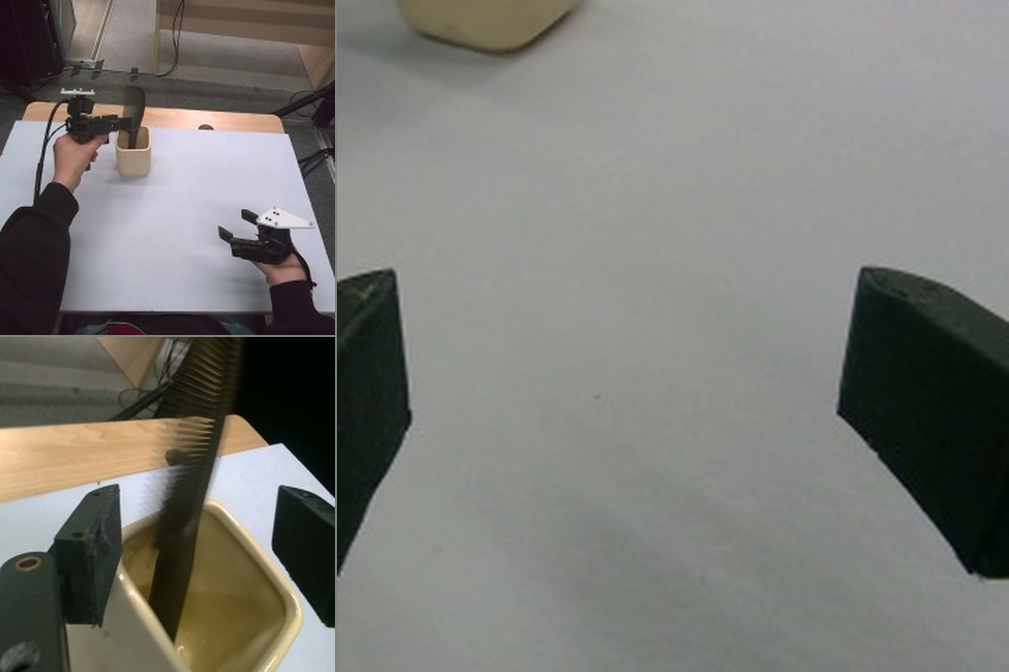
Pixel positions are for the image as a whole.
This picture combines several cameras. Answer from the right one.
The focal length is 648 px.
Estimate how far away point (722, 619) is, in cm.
14.5
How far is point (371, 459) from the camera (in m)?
0.090
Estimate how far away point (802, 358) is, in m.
0.190
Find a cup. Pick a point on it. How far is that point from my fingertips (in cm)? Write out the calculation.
Where the fingertips would meet: at (630, 373), depth ≈ 11.2 cm
Cup: at (490, 4), depth ≈ 29.2 cm
Forward = object depth − fingertip depth = 29.2 − 11.2 = 18.0 cm
Right of the fingertips ≈ -4.9 cm
Down from the fingertips ≈ -15.4 cm
Straight-line distance = √(forward² + right² + down²) = √(18.0² + (-4.9)² + (-15.4)²) = 24.2 cm
